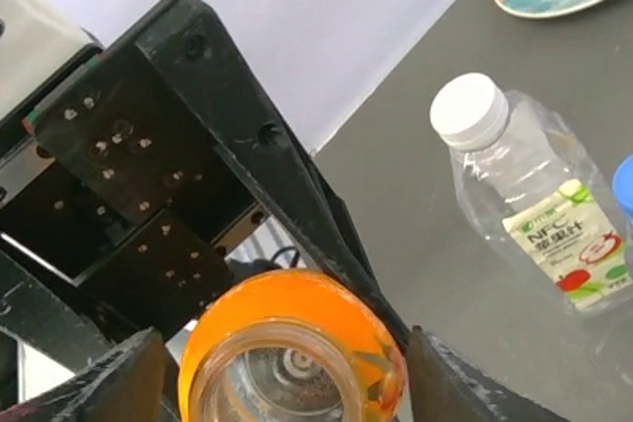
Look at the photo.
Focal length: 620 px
To turn away from the white cap at 468,106, should the wrist camera pan right or left? Left
Suppose the white cap at 468,106 gets nudged to the right in the picture; would it end up more centred? No
